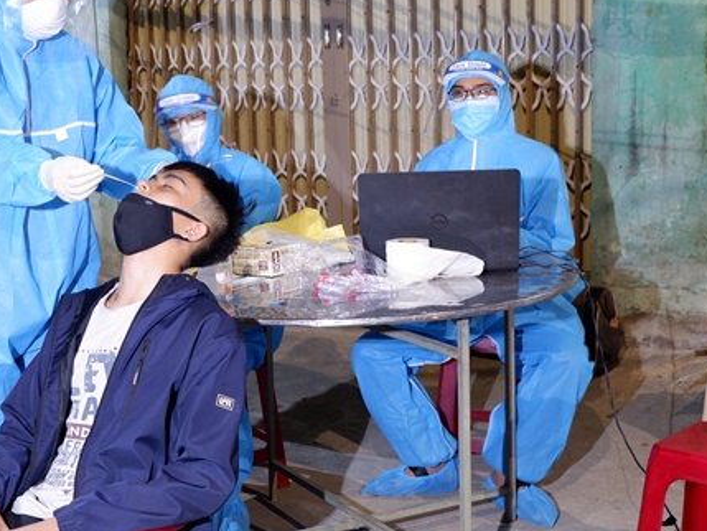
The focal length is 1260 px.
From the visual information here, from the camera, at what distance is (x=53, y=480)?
7.69ft

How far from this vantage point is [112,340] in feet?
7.87

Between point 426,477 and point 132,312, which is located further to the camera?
point 426,477

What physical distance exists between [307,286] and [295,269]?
0.13 metres

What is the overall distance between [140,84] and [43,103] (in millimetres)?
4034

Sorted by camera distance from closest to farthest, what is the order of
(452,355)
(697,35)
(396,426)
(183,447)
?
(183,447) < (452,355) < (396,426) < (697,35)

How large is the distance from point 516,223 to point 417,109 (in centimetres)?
253

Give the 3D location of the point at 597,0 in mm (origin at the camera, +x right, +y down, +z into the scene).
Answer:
(955, -1040, 5015)

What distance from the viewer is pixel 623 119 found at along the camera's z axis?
198 inches

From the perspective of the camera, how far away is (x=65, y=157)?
8.45 feet

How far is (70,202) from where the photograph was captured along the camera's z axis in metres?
2.64

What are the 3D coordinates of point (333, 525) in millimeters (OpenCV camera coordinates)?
(-53, 676, 3293)

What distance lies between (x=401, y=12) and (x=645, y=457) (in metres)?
2.50

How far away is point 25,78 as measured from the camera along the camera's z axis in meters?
2.76

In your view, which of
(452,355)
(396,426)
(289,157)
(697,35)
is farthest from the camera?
(289,157)

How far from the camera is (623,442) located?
163 inches

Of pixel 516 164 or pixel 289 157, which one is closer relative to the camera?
pixel 516 164

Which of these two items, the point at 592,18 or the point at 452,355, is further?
the point at 592,18

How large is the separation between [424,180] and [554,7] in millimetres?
2287

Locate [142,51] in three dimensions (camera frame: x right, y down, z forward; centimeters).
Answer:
(-114, -116, 673)

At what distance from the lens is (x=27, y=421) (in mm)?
2439

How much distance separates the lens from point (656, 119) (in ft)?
16.3

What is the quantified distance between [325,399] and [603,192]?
1.41m
